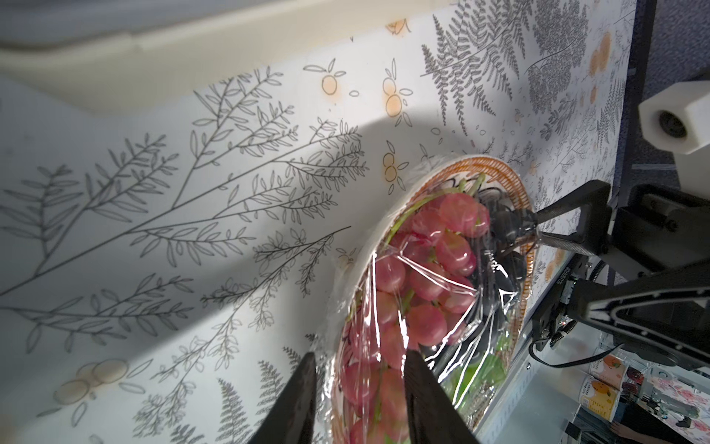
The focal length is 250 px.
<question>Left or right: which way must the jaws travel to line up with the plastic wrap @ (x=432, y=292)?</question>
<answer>right</answer>
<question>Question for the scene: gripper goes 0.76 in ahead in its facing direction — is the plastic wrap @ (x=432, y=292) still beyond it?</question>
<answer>yes</answer>
